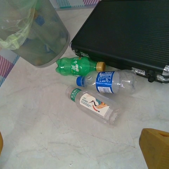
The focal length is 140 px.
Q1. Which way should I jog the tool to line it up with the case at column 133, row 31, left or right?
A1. That's right.

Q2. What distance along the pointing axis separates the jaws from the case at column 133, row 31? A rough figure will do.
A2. Approximately 0.31 m.

